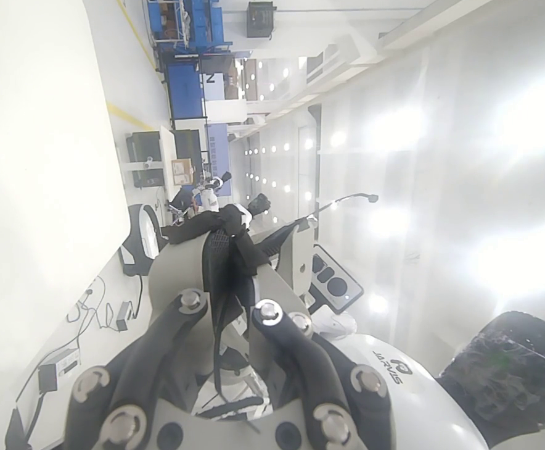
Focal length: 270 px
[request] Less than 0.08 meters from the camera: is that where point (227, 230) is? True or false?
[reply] false
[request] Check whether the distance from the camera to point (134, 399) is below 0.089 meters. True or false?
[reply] true
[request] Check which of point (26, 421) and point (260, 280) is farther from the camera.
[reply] point (26, 421)
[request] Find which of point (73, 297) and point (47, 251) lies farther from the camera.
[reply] point (73, 297)
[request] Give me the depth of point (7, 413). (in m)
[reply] ~0.588 meters
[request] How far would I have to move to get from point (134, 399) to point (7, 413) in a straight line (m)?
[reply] ~0.943 meters
